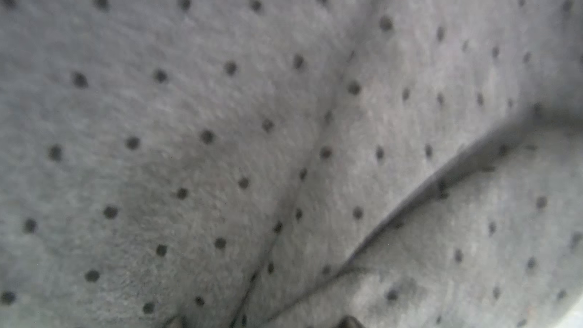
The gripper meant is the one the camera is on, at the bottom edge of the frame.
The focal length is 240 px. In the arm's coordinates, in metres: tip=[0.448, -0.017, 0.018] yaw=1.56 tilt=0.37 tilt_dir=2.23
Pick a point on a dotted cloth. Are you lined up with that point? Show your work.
Dotted cloth: at (263, 153)
Spot straight below the gripper: (260, 324)
Offset right in the image ≈ 0.003 m
Offset up in the image ≈ 0.061 m
Image right, in the arm's axes = (cos(yaw), sin(yaw)) = (cos(1.56), sin(1.56)) = (0.011, 1.000)
Image up, in the arm's axes = (-sin(yaw), cos(yaw)) = (-1.000, 0.011)
Move = offset right × image right + offset up × image up = 0.003 × (0.011, 1.000) + 0.061 × (-1.000, 0.011) = (-0.061, 0.004) m
New position = tip + move = (0.448, -0.017) + (-0.061, 0.004) = (0.387, -0.013) m
Distance to move = √((-0.061)² + 0.004²) = 0.061 m
Lined up (within 0.02 m)? 0.061 ≥ 0.02, so no
